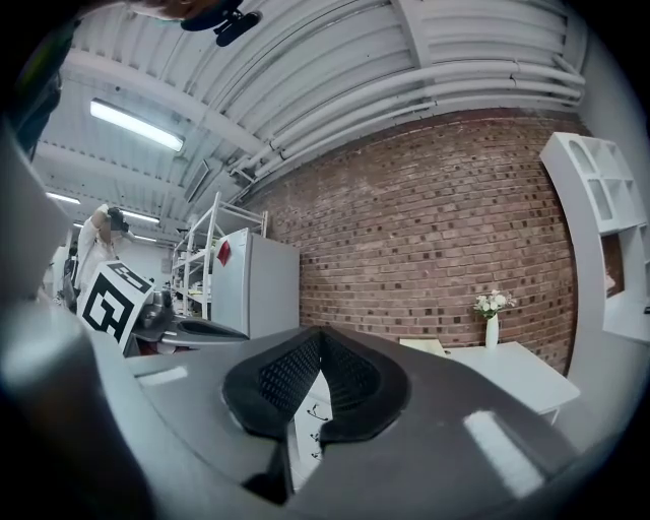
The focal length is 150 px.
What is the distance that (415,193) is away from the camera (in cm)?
94.8

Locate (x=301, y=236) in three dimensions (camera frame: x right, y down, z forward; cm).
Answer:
(-23.5, -17.8, 143.8)

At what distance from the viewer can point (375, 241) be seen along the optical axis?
106.3 cm

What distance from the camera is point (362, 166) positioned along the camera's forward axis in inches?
47.38

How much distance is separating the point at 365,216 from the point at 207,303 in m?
1.441

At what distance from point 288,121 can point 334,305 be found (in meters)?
1.927

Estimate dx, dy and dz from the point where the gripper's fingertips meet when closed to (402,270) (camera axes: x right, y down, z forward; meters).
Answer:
(0.507, 0.050, 0.829)

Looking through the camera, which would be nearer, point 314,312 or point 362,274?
point 362,274

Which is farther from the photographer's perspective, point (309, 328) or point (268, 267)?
point (268, 267)

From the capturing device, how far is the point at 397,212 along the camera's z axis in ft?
3.288

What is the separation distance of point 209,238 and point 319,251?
951 millimetres

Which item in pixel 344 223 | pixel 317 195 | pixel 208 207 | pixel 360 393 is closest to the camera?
pixel 360 393

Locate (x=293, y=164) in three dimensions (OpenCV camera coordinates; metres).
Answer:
(-0.395, -1.093, 1.669)

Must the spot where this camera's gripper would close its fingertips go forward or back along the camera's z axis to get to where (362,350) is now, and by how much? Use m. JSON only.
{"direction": "back", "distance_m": 0.035}

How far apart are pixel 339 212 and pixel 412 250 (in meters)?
0.646

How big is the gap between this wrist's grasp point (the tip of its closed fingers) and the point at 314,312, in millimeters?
1210

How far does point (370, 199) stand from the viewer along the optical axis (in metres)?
1.126

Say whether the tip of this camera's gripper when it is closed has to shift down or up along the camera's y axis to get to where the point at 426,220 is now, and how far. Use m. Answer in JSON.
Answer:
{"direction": "up", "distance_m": 0.277}

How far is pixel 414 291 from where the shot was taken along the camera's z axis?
0.875 m

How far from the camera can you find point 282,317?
107.4cm

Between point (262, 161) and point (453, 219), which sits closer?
point (453, 219)

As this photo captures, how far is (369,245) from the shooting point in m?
1.083

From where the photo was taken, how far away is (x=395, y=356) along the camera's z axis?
0.063 m

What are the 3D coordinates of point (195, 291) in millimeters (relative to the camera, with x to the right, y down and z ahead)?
(-1442, 412, 1374)

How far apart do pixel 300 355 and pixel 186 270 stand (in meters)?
2.330

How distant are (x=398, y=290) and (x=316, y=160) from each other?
149.4 cm

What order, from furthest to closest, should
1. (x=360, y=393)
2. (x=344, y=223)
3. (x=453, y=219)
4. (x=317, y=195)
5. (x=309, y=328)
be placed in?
(x=317, y=195)
(x=344, y=223)
(x=453, y=219)
(x=309, y=328)
(x=360, y=393)
